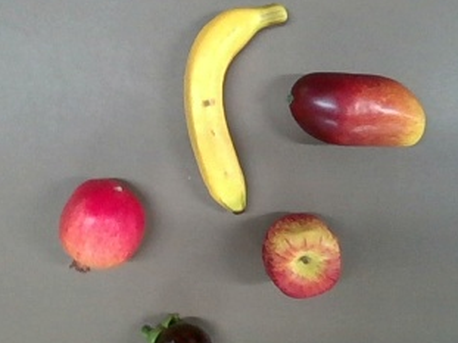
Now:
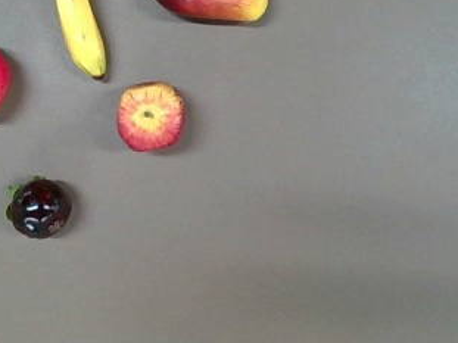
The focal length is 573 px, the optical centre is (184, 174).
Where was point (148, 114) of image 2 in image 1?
[305, 260]
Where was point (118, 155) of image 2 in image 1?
[260, 288]
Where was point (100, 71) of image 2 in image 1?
[242, 206]
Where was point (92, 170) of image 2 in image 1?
[230, 305]
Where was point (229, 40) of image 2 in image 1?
[376, 161]
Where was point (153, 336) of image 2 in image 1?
out of view
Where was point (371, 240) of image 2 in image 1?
out of view
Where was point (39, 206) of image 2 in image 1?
out of view
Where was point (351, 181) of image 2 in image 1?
out of view
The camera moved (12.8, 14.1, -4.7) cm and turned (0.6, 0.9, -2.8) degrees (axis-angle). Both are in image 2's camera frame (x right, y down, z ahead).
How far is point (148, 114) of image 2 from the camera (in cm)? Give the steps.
In image 1: (305, 260)
Lens distortion: small
With the camera's turn undone = (305, 260) rotated by (-0.6, -0.9, 2.8) degrees = (291, 271)
Shift in y = 271 - 114 = 157 px
Pixels from centre = 271 - 174 = 97 px
Depth = (focal length × move down - pixels from centre × move ahead) / shift = (573 × 14.1 - 97 × (-4.7)) / 157 = (8079.3 - (-455.9)) / 157 = 8535.2 / 157 = 54.4 cm
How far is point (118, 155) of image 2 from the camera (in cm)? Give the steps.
In image 1: (260, 288)
Lens distortion: small
With the camera's turn undone = (260, 288) rotated by (-0.6, -0.9, 2.8) degrees = (245, 297)
Shift in y = 297 - 155 = 142 px
Pixels from centre = 297 - 174 = 123 px
Depth = (focal length × move down - pixels from centre × move ahead) / shift = (573 × 14.1 - 123 × (-4.7)) / 142 = (8079.3 - (-578.1)) / 142 = 8657.4 / 142 = 61.0 cm
